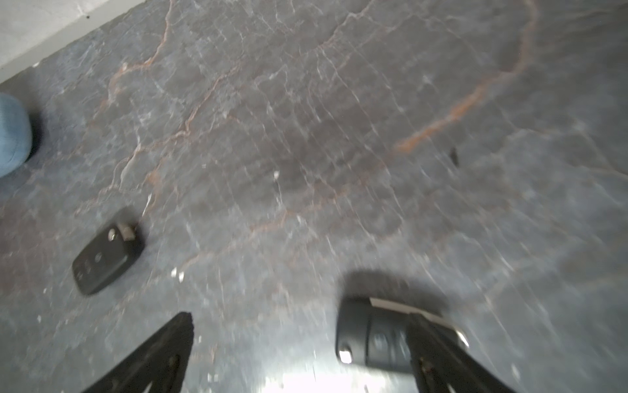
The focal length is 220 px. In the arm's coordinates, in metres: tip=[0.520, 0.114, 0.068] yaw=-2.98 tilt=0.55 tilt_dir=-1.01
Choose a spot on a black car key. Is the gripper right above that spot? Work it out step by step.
Black car key: at (114, 249)
Going straight down, the gripper lands at: (321, 282)
Offset right in the picture: about -0.153 m
Offset up in the picture: about 0.017 m
Picture right, in the arm's axes = (cos(yaw), sin(yaw)) = (cos(-2.98), sin(-2.98)) = (-0.987, -0.161)
Picture up, in the arm's axes = (-sin(yaw), cos(yaw)) = (0.161, -0.987)
Move = offset right * picture right + offset up * picture up = -0.153 * (-0.987, -0.161) + 0.017 * (0.161, -0.987) = (0.154, 0.008) m
Goal = tip + move = (0.520, 0.114) + (0.154, 0.008) = (0.674, 0.122) m
Length of the move = sqrt(0.154^2 + 0.008^2) = 0.154 m
Lined up (within 0.02 m)? 0.154 >= 0.02, so no
